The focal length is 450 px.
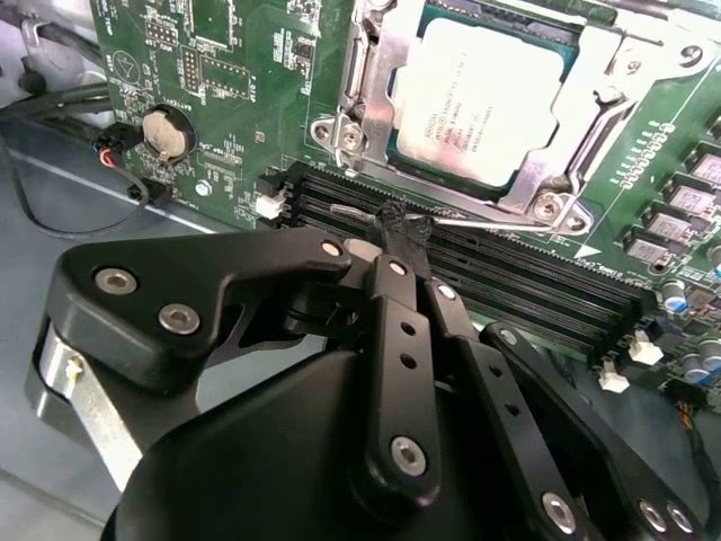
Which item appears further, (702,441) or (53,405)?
(702,441)

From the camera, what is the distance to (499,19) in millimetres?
116

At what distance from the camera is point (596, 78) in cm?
11.7

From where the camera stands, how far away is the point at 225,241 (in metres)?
0.095

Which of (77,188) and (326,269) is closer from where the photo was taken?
(326,269)

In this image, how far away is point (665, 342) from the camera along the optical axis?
148 mm

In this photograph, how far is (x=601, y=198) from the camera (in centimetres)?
14.3

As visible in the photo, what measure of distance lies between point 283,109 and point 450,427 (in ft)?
0.413

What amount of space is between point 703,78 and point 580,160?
3.4 cm

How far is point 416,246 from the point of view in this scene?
0.148 metres

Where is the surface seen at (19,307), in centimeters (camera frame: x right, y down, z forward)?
(-12.6, 1.4, 16.5)

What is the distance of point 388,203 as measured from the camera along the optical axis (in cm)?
15.9

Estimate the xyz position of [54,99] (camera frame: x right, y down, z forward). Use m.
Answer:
(-0.142, -0.079, 0.206)

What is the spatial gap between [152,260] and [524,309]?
0.146 metres

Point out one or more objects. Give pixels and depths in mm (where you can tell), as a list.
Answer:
- cpu cover (366,79): 137 mm
- thin wire cpu locking lever (496,225)
- coin battery (170,132): 179 mm

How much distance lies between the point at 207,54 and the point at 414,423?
0.148m

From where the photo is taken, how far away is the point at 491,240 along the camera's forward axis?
0.548 ft
